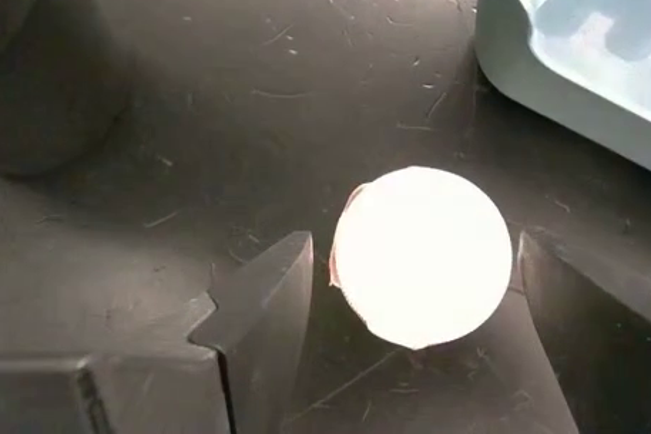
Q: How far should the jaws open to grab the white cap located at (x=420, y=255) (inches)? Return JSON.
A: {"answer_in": 1.8}
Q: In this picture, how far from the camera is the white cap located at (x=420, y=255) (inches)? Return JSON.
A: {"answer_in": 4.6}
